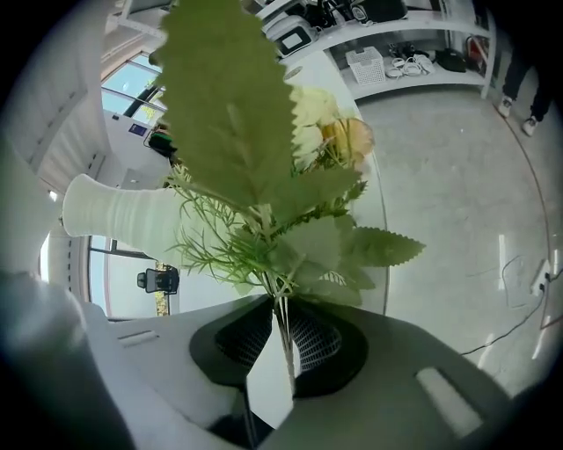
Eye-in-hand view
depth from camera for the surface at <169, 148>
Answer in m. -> 2.29 m.
